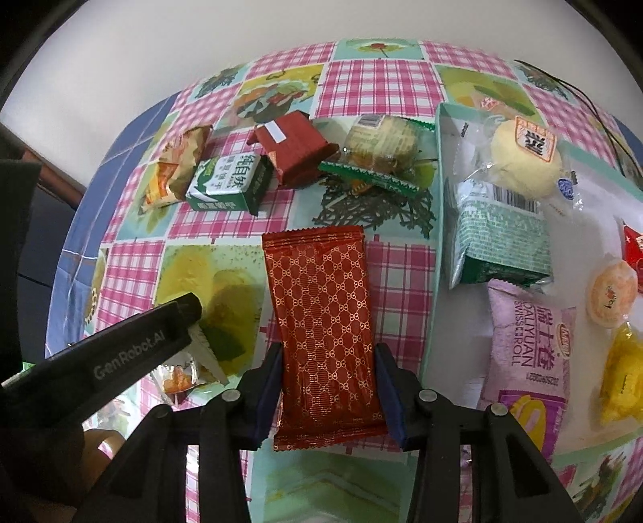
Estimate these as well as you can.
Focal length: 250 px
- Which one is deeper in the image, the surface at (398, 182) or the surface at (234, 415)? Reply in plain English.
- The surface at (398, 182) is the farther one.
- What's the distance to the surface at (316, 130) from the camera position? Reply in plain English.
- Looks like 157 mm.
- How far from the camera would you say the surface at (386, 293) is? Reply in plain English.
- 141 mm, roughly.
